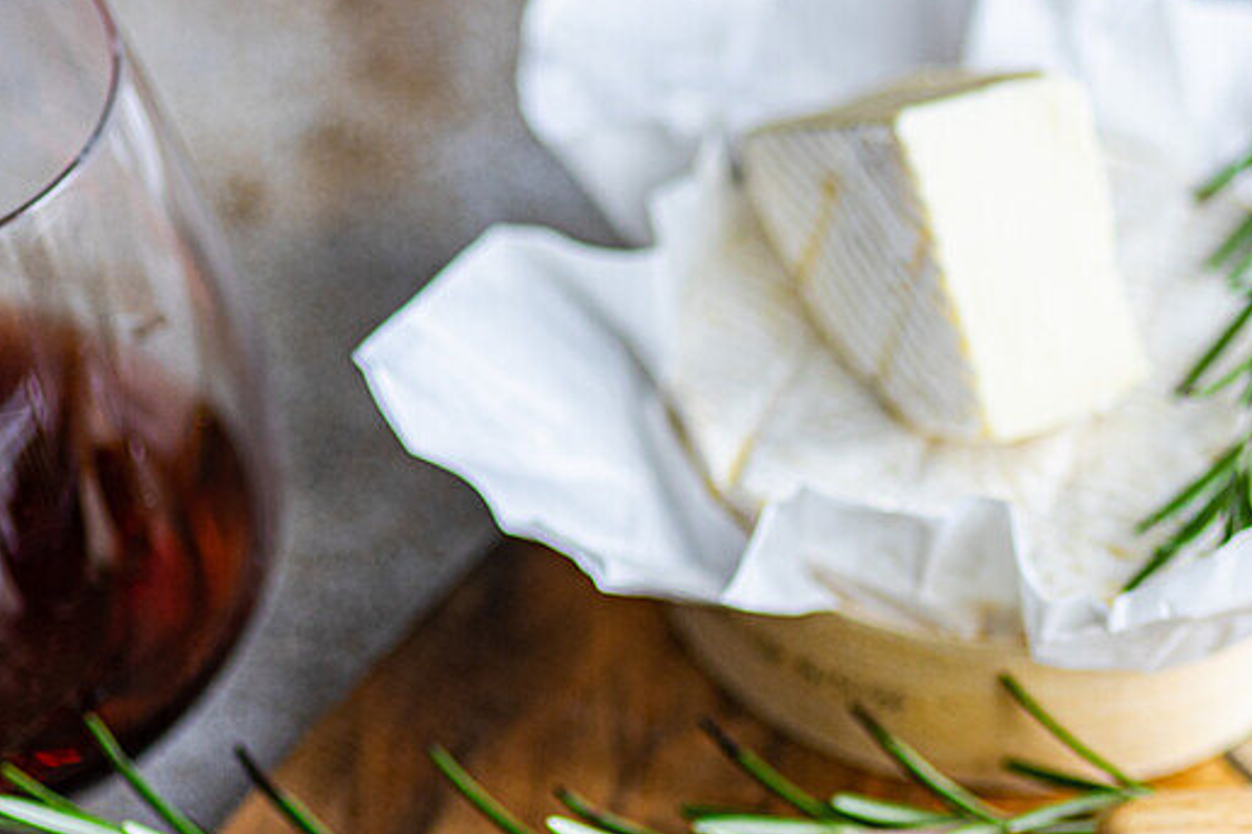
The z-distance from the camera to the wedge of cheese near 959,251 is 549mm.
